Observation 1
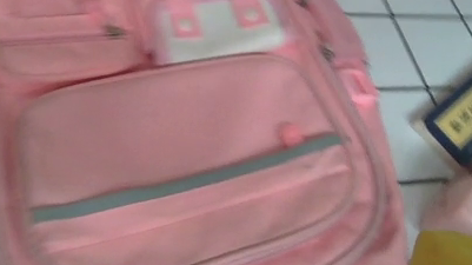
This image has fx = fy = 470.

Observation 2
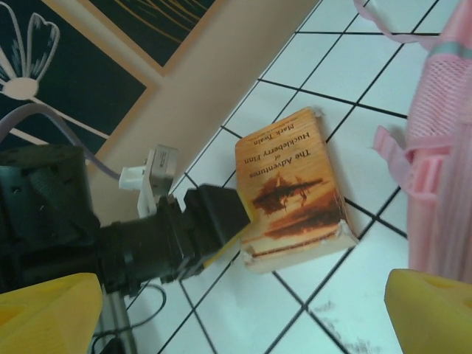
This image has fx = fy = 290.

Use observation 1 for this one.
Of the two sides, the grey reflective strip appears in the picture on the left.
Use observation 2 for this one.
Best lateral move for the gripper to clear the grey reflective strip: left.
